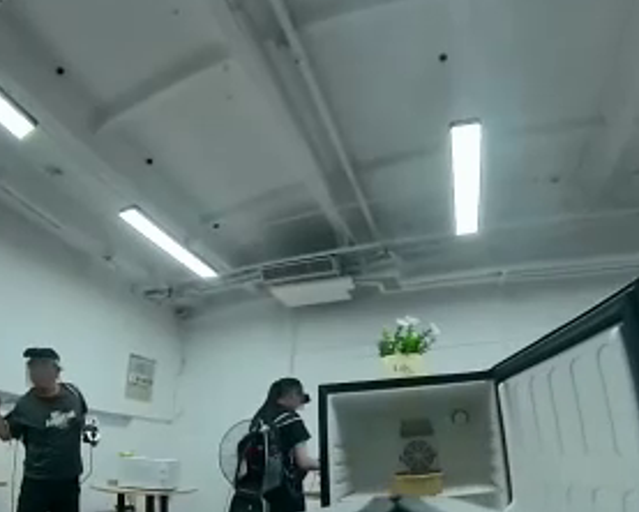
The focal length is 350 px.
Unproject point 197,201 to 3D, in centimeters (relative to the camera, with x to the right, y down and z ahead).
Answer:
(-127.4, -58.5, 369.7)

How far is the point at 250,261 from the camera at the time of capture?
4.55 metres

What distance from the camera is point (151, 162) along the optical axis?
3.23 metres

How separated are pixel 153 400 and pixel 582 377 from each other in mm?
4941

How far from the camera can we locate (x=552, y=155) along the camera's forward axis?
3.09 meters

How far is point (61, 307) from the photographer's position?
335.4cm

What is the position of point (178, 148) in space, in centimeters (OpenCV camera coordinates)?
(-124.9, -97.2, 311.0)

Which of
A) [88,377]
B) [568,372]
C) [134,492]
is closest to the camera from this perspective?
[568,372]

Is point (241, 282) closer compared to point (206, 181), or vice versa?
point (206, 181)

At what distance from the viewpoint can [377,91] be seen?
2713 millimetres

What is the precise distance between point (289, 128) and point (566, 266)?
3.02 metres

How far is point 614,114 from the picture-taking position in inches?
100.34

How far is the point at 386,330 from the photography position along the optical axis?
90.6cm

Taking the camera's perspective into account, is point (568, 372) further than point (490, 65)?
No

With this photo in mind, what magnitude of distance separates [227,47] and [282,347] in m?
3.31

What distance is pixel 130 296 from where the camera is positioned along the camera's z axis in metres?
4.29

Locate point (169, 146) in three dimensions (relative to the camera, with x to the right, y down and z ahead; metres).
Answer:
(-1.327, -0.992, 3.087)

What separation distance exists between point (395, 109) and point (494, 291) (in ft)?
7.57

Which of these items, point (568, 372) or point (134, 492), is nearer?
point (568, 372)

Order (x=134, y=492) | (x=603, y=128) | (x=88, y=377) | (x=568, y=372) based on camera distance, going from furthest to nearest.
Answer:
(x=88, y=377)
(x=603, y=128)
(x=134, y=492)
(x=568, y=372)

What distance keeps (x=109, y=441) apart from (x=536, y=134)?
219.41 inches

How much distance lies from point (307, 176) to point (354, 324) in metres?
1.91

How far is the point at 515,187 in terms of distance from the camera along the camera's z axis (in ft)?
11.49
